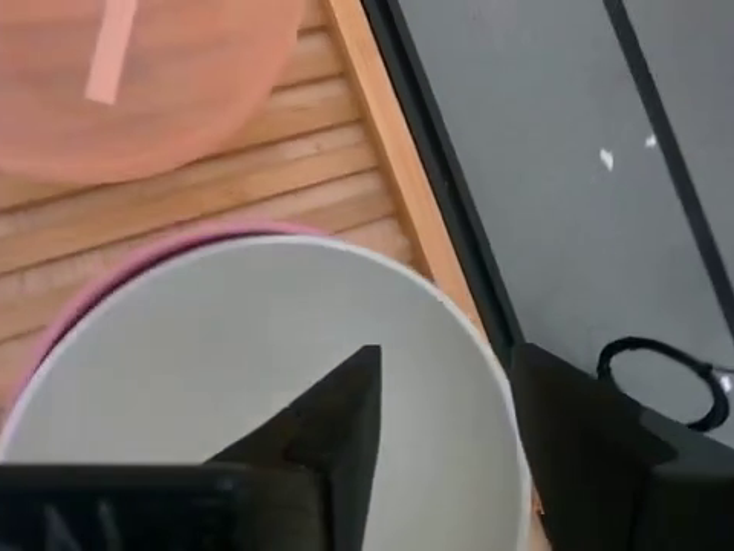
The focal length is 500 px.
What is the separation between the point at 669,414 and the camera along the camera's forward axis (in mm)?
1181

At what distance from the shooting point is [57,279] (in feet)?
0.73

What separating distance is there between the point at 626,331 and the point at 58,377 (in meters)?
1.34

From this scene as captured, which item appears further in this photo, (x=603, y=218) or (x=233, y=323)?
(x=603, y=218)

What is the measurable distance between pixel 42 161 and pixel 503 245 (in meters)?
1.09

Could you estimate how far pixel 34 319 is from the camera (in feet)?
0.72

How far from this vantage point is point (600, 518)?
0.07m

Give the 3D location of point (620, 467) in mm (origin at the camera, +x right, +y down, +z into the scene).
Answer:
(33, 25, 61)

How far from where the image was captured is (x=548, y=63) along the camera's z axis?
1295 mm

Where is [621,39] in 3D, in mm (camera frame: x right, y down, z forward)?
(729, -676, 1365)

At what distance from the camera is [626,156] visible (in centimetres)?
131.5

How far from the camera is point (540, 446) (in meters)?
0.09

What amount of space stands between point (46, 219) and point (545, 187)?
3.937 ft

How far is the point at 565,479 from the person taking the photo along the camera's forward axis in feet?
0.25

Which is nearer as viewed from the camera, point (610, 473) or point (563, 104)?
point (610, 473)

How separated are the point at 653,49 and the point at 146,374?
1665mm

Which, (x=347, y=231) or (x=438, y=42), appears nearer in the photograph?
(x=347, y=231)

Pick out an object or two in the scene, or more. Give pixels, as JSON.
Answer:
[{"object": "pink bowl", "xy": [66, 312]}]
